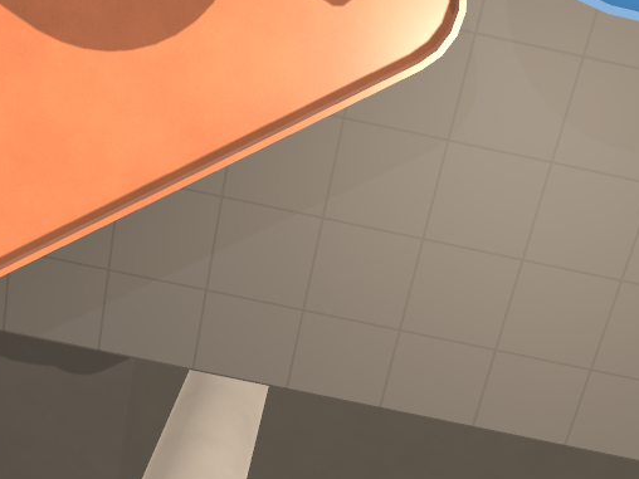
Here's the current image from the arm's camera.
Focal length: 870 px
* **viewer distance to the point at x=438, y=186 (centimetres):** 35.5
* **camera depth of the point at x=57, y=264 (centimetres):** 37.6
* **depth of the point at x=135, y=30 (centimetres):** 34.0
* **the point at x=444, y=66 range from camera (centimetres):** 34.0
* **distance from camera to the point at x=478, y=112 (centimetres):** 34.5
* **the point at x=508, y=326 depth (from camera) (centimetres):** 37.3
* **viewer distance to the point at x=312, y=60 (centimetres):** 33.9
